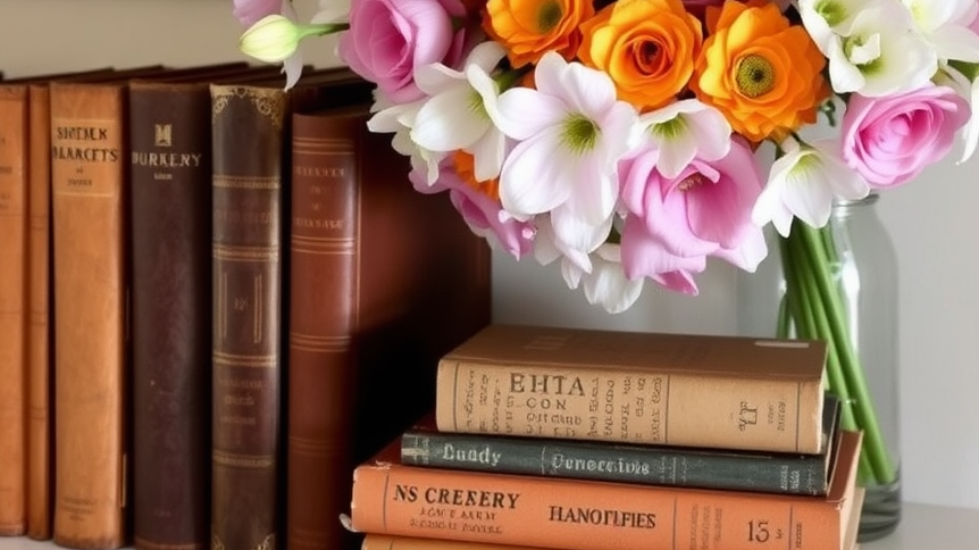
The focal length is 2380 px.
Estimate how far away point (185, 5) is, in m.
1.32
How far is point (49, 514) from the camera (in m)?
1.11
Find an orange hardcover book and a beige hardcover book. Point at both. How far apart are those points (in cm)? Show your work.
Orange hardcover book: at (610, 516), depth ≈ 98.4 cm
Beige hardcover book: at (635, 390), depth ≈ 99.7 cm
Gap in the image plane ≈ 5.2 cm
Depth gap = 99.7 - 98.4 = 1.3 cm
Distance = √(gap in the image plane² + depth gap²) = √(5.2² + 1.3²) = 5.4 cm
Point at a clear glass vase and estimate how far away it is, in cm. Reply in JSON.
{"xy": [852, 333], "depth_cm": 113.0}
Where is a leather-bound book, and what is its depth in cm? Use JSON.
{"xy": [252, 305], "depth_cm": 106.0}
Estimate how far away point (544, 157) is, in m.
0.96
